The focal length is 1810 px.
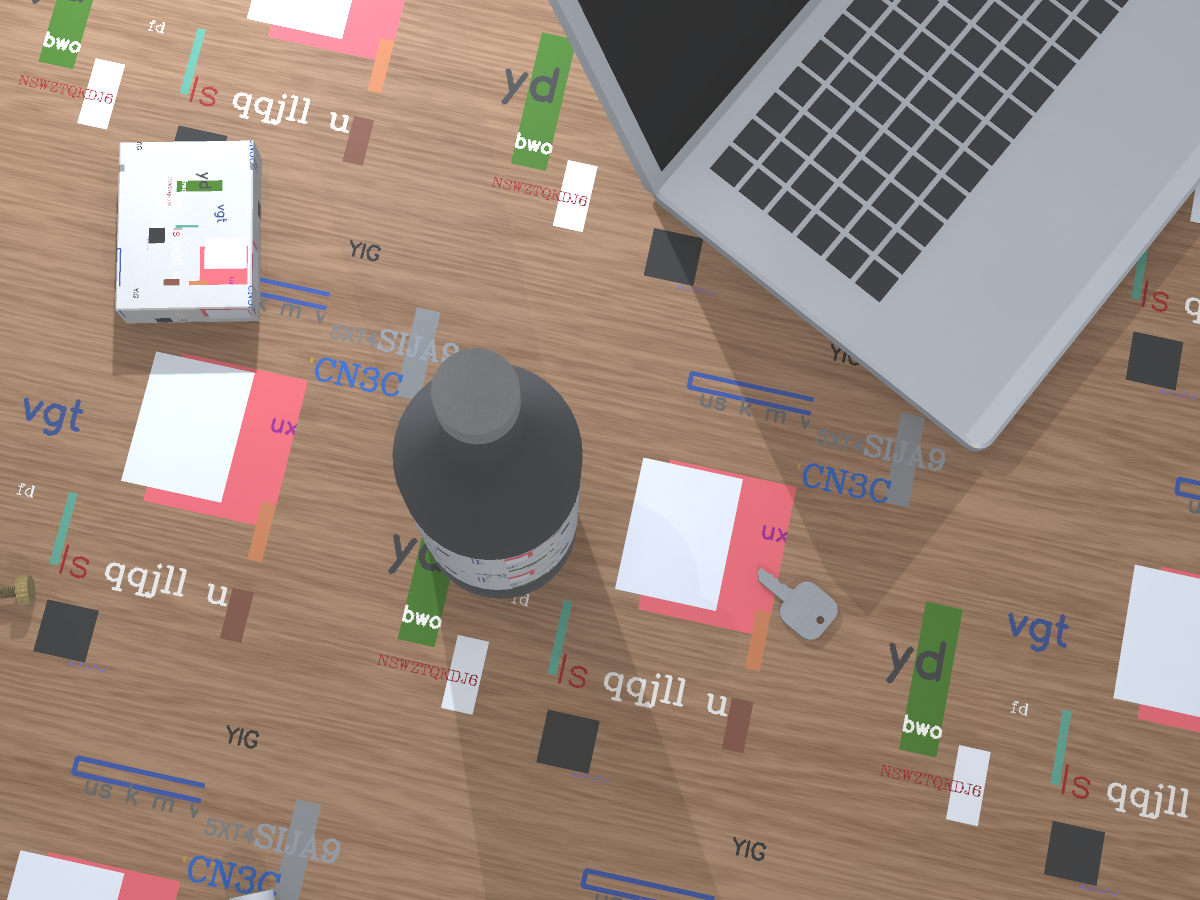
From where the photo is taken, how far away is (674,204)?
928mm

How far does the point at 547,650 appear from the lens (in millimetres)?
895

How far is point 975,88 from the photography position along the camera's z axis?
37.11 inches

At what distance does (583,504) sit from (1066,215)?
29.0cm

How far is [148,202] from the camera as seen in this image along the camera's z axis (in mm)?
906

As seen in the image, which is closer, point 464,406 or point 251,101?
point 464,406

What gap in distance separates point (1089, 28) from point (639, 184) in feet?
0.82

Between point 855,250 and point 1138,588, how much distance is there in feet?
0.73

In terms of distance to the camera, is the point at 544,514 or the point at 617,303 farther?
the point at 617,303

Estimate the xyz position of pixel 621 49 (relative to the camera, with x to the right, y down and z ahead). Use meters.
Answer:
(0.010, -0.188, 0.848)

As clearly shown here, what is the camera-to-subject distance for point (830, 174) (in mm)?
933

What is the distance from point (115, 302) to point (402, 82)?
0.619 ft

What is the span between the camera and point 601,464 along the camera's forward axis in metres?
0.91

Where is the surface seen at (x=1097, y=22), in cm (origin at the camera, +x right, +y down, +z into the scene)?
(26.1, -22.5, 95.1)

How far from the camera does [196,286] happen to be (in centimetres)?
89.8

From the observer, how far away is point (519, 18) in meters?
0.96
